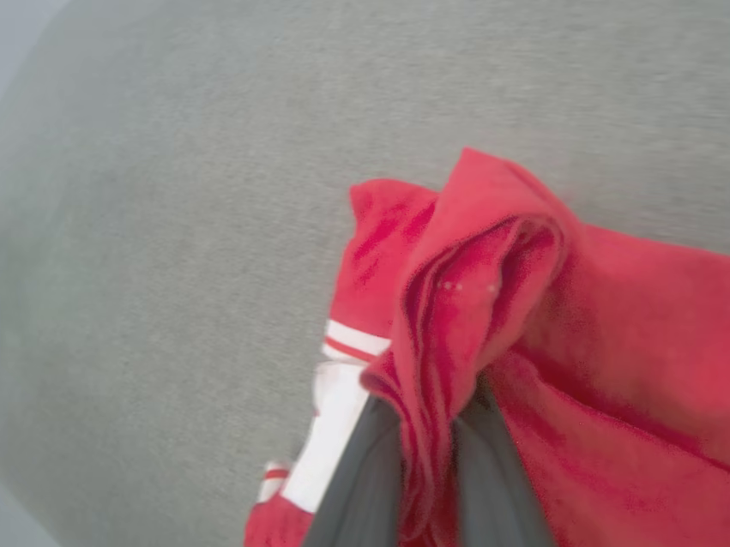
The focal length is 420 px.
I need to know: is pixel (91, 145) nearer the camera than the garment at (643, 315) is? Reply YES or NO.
NO
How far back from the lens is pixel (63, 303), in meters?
Estimated at 0.325 m.
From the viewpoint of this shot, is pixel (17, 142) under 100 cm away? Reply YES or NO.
YES
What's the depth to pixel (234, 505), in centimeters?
Approximately 21.8 cm.
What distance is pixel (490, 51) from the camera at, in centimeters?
Roughly 22.4 cm from the viewpoint.
